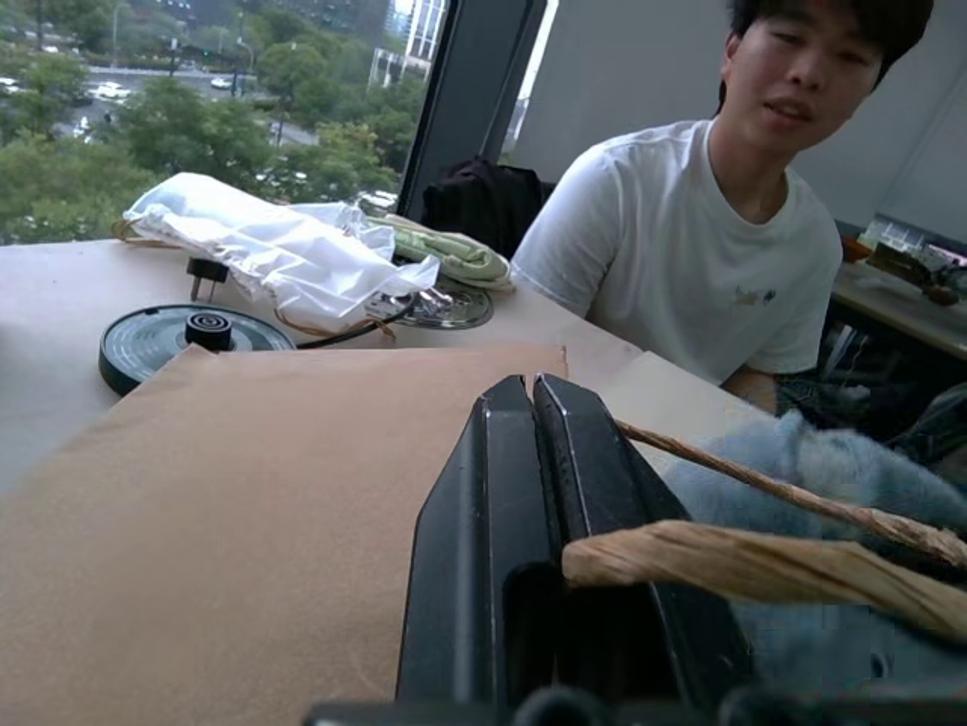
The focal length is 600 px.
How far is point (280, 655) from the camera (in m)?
0.11
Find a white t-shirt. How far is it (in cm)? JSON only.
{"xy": [639, 245], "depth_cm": 77.7}
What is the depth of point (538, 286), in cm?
82.4
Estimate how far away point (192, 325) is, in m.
0.36
